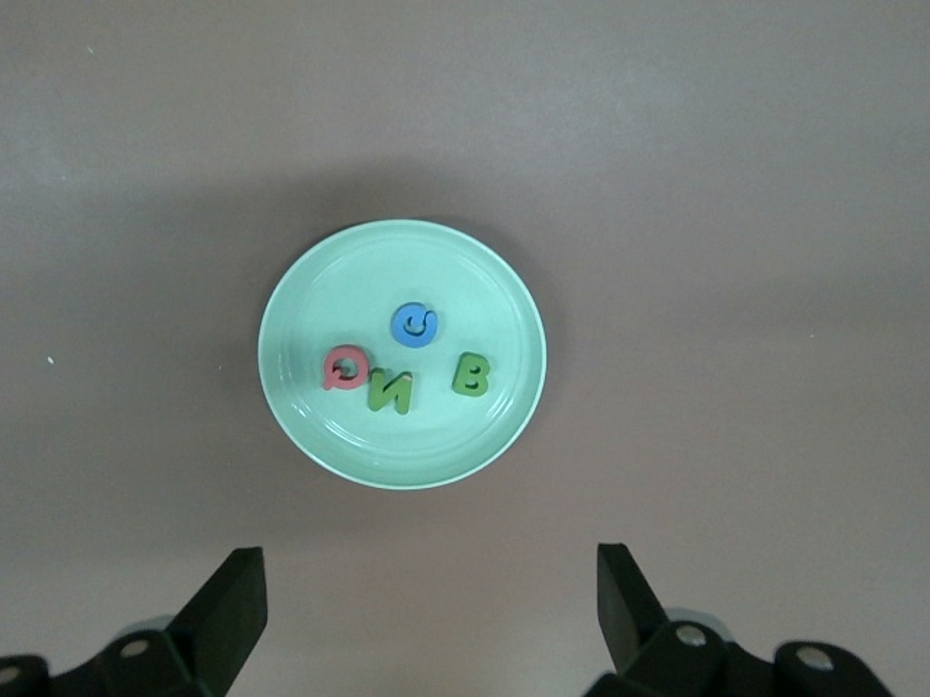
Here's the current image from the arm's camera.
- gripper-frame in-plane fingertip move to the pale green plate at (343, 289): Left by 74 millimetres / up by 75 millimetres.
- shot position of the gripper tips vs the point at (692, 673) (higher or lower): Higher.
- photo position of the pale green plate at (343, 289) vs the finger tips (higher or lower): Higher.
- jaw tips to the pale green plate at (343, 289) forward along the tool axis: 238 millimetres.
